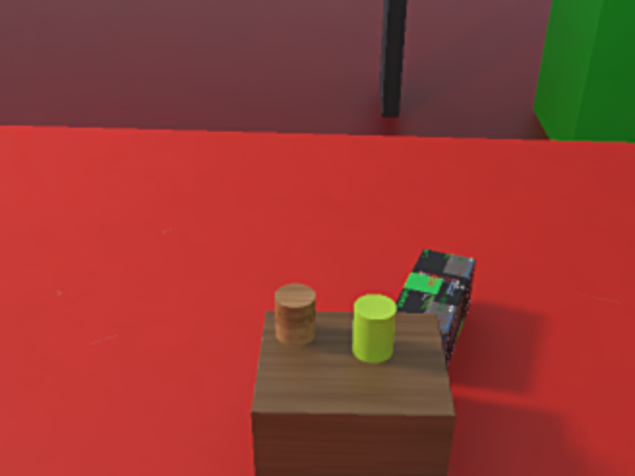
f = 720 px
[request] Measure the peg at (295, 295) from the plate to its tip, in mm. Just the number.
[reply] 21
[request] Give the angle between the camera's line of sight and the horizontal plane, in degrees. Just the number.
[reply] 31
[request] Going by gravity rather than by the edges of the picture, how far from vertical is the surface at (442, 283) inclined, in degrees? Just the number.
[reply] 90
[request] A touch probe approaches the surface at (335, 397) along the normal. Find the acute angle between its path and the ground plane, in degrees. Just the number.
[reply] 90
